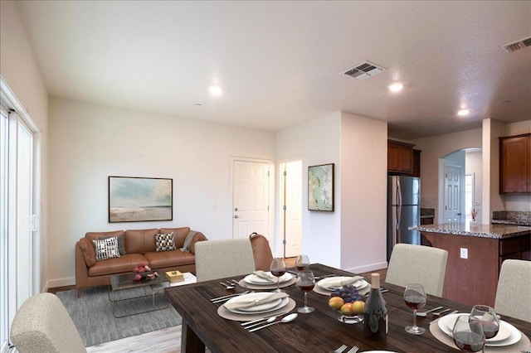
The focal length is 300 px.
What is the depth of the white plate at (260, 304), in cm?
134.6
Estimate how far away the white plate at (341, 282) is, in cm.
164.6
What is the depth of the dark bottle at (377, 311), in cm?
106.7
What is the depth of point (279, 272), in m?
1.566
